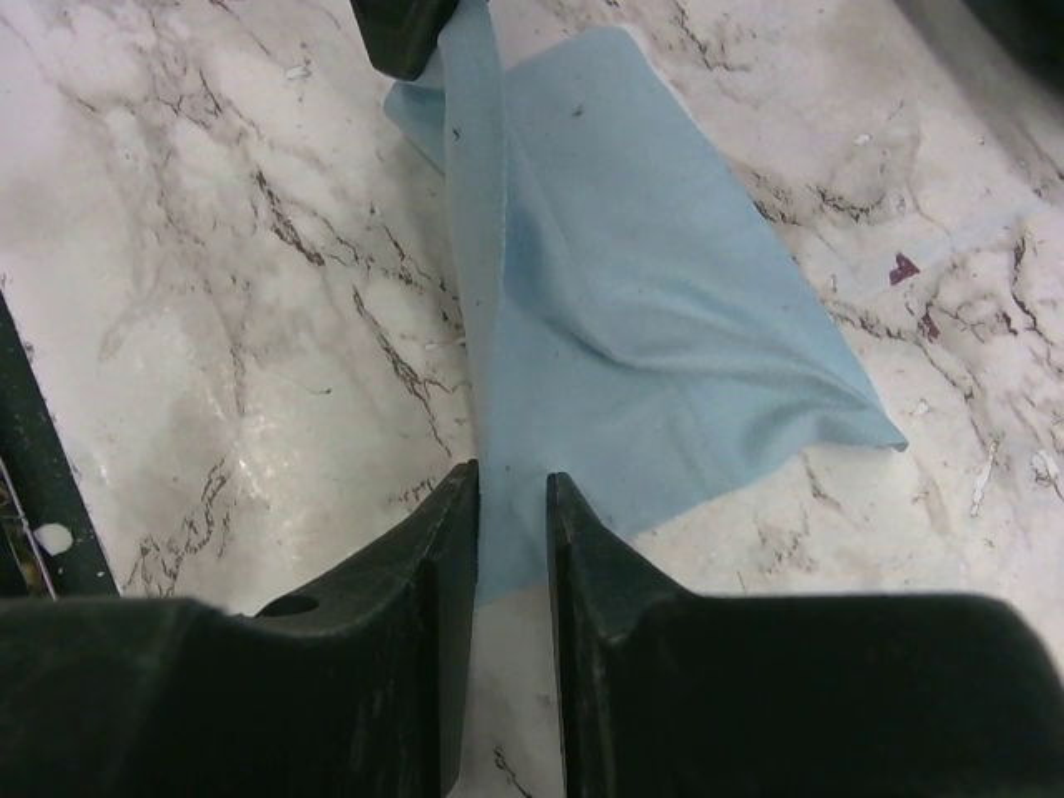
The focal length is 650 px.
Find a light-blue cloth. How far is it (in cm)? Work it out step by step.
Position in the image: (659, 356)
Edge pixels: (521, 64), (688, 508)
Size in pixels = √((688 - 521)² + (508 - 64)²) = 474 px
Actual size ≈ 12.5 cm
Depth = focal length · actual size / size in pixels = 650 · 12.5 / 474 = 17.1 cm
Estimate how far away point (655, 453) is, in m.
0.158
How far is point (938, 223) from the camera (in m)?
0.177
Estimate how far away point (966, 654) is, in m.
0.031
